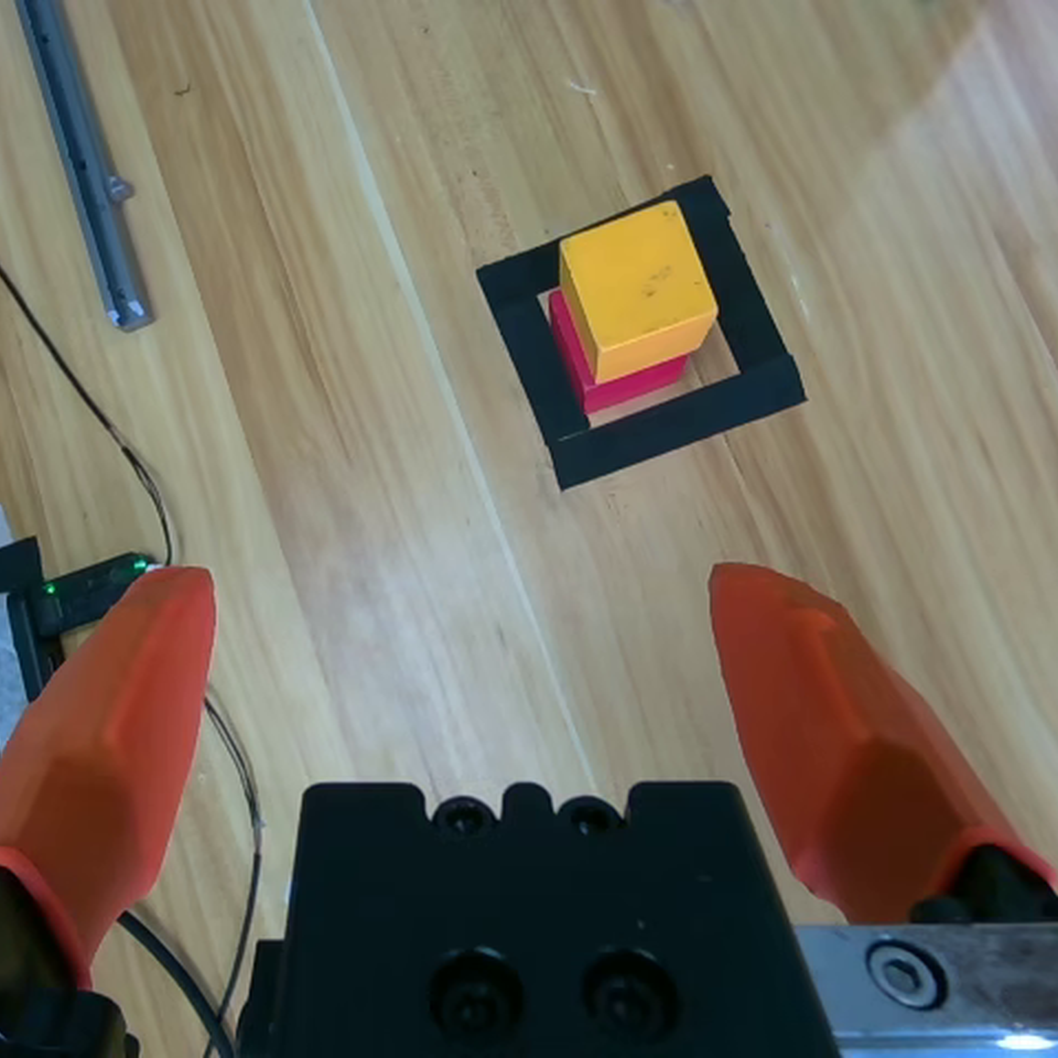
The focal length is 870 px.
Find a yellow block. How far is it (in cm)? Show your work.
Position in the image: (649, 287)
Endpoints: (609, 220), (662, 362)
Size in pixels = √((662 − 609)² + (362 − 220)²) = 152 px
Physical size ≈ 5.1 cm
Distance = focal length × physical size / size in pixels = 870 × 5.1 / 152 = 29.2 cm
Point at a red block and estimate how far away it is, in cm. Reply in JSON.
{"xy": [602, 397], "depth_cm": 33.5}
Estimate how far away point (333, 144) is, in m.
0.383
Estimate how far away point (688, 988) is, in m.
0.064
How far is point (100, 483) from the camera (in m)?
0.388
